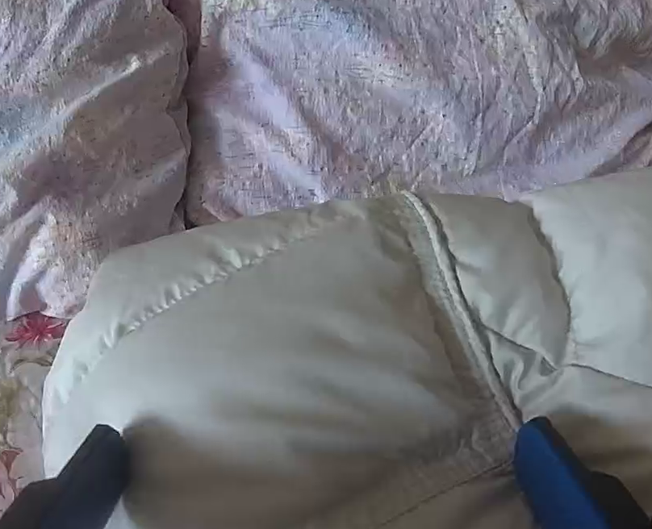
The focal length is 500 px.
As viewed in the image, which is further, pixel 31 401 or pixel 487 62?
pixel 487 62

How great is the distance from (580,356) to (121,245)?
29.6 centimetres

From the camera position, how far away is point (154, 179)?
33.9 centimetres

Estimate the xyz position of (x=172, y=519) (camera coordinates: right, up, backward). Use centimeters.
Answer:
(-3.4, -5.5, -9.4)

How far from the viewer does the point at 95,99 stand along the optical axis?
30.3 centimetres

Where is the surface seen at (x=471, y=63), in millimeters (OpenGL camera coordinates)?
(115, 161, -359)

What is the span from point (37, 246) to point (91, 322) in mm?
218

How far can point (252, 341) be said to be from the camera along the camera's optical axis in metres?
0.116

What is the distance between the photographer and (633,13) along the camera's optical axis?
426mm

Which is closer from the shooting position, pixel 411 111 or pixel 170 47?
pixel 170 47

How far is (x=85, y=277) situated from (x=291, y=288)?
0.806ft

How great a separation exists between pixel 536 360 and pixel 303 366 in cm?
6.1

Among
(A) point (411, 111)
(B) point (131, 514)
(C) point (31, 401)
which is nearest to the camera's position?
(B) point (131, 514)

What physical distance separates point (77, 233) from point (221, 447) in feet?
0.846

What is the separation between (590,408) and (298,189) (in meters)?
0.291

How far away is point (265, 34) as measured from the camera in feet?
1.129

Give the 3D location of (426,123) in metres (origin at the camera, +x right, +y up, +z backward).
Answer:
(0.078, 0.110, -0.371)

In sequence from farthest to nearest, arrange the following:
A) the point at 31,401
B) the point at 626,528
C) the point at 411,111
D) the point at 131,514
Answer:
1. the point at 411,111
2. the point at 31,401
3. the point at 131,514
4. the point at 626,528

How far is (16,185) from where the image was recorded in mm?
286

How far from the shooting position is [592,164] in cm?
40.7

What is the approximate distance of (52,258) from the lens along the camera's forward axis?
11.93 inches

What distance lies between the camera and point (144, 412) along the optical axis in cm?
11.0

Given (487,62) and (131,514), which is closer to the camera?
(131,514)
